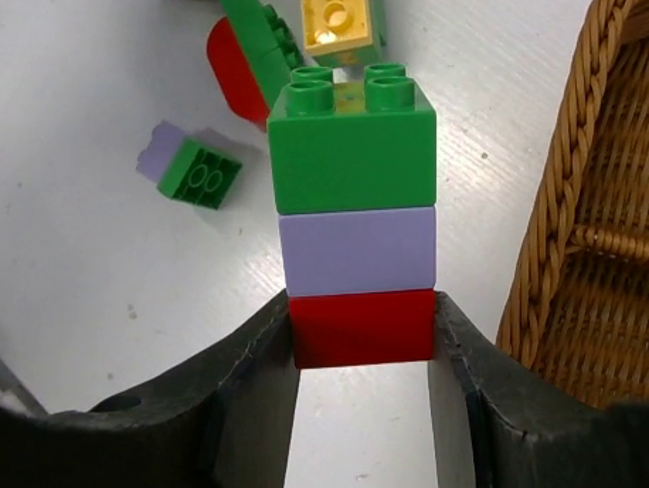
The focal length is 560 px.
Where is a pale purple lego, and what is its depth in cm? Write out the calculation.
Position in the image: (353, 251)
Edges: (284, 256), (435, 247)
Apparent span = sqrt((435 - 284)**2 + (256 - 247)**2) = 151 px
Physical span ~ 3.3 cm
Distance from the camera = focal length * physical span / apparent span = 560 * 3.3 / 151 = 12.2 cm
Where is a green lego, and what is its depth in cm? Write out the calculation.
Position in the image: (353, 145)
Edges: (270, 143), (435, 134)
Apparent span = sqrt((435 - 270)**2 + (143 - 134)**2) = 165 px
Physical span ~ 3.2 cm
Distance from the camera = focal length * physical span / apparent span = 560 * 3.2 / 165 = 10.9 cm
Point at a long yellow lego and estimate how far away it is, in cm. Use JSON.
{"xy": [337, 17], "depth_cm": 26.8}
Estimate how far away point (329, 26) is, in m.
0.263
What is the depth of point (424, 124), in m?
0.108
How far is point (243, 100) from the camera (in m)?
0.292
